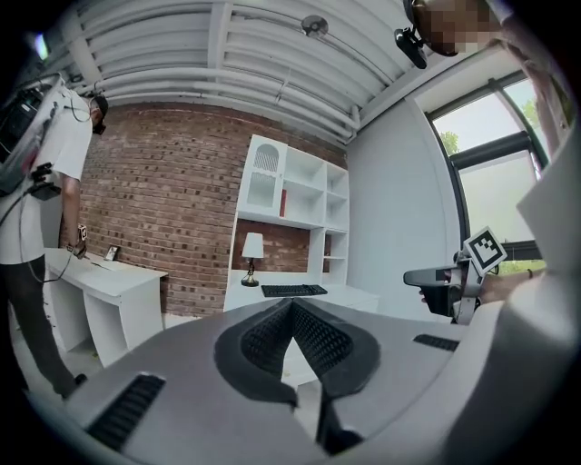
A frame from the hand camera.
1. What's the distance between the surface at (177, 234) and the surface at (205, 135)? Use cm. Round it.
Approximately 99 cm.
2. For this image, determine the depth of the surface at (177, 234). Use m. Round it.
It's roughly 0.95 m from the lens.
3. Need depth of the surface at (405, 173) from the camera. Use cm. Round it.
It's 101 cm away.
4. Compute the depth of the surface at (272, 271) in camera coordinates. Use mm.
Around 1237 mm.
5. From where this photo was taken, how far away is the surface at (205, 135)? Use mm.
It's 1067 mm away.
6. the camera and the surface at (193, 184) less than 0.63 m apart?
No
